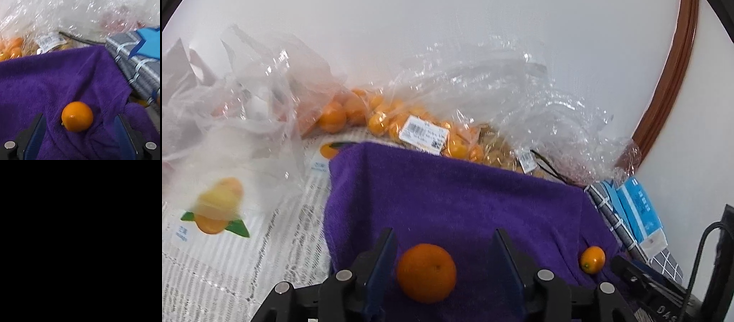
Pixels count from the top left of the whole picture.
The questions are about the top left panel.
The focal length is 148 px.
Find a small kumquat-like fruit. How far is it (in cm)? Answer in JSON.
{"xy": [77, 116], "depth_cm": 15.2}
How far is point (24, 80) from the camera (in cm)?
24.0
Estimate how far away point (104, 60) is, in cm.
21.6
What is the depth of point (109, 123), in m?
0.155
